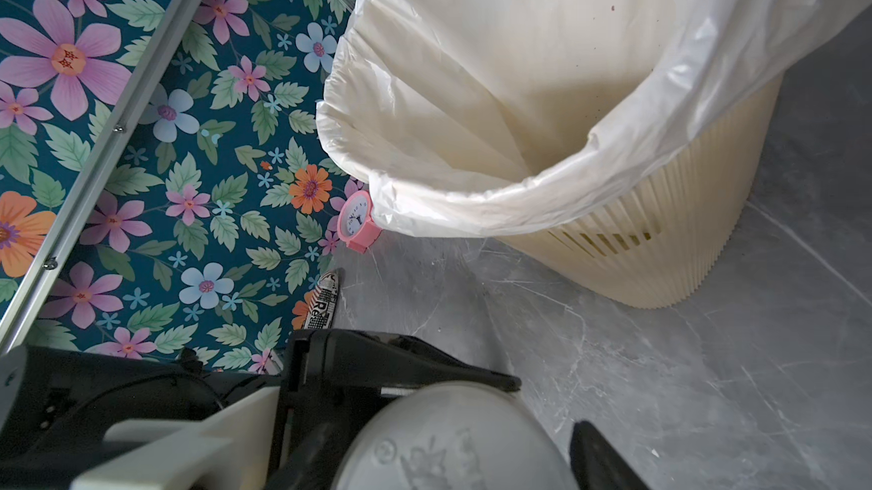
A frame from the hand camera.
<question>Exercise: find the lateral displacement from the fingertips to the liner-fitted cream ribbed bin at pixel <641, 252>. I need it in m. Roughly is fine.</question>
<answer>Roughly 0.11 meters right for the liner-fitted cream ribbed bin at pixel <641, 252>.</answer>
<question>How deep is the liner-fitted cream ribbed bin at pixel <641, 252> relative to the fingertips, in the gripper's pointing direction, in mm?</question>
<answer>I'd say 114 millimeters.</answer>
